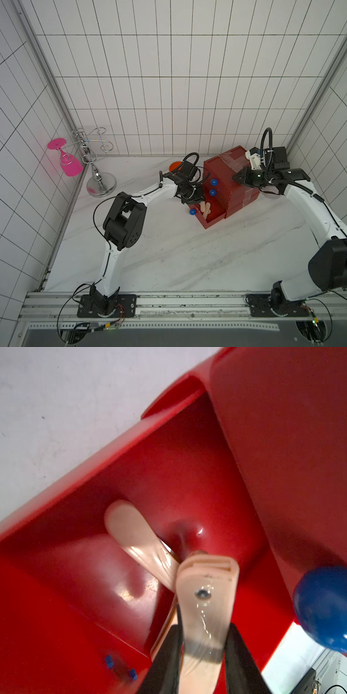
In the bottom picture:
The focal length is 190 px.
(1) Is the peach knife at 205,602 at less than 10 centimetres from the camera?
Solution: yes
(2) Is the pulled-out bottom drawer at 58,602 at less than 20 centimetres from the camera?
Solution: yes
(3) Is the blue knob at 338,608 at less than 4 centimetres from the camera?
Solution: no
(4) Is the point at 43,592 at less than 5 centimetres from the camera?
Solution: no
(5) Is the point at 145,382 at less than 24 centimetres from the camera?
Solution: yes
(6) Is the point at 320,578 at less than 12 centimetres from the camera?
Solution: yes
